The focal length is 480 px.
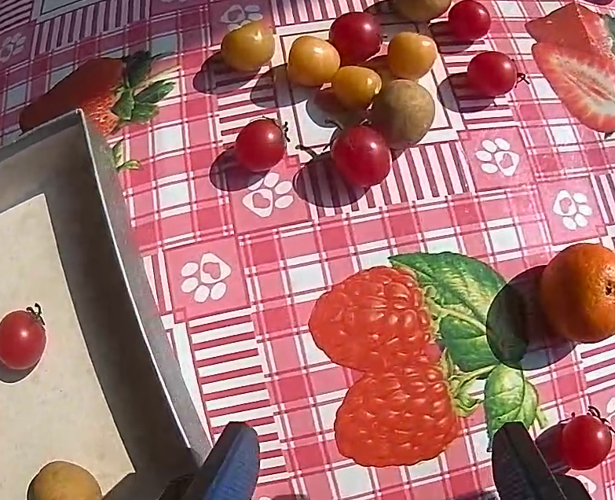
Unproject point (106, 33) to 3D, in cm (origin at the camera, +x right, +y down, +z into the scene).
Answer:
(-10.4, -11.1, 21.5)

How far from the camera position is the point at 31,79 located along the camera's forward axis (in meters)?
0.21

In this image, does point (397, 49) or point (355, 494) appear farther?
point (397, 49)

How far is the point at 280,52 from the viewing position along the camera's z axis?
21.0 cm

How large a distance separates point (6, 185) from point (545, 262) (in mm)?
233

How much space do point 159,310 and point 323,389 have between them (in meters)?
0.07

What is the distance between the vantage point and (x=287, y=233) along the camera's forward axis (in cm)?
18.9

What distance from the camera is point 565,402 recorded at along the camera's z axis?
0.563 ft

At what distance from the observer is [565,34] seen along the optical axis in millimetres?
214

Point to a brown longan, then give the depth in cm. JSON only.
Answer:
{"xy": [64, 494], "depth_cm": 14.0}

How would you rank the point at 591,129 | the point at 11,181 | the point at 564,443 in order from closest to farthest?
the point at 564,443 < the point at 11,181 < the point at 591,129

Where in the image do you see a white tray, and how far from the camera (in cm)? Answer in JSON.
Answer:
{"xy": [111, 210], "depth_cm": 16.3}

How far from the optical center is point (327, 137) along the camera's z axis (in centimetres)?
19.9

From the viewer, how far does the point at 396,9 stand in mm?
214

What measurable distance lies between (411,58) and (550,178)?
0.08 meters

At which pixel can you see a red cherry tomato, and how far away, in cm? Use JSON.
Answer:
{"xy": [587, 439], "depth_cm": 15.1}

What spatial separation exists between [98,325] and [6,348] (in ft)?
0.13

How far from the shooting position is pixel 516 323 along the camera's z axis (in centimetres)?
18.0

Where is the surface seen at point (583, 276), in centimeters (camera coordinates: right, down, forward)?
(9.9, 0.8, 15.5)

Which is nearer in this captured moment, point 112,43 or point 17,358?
point 17,358
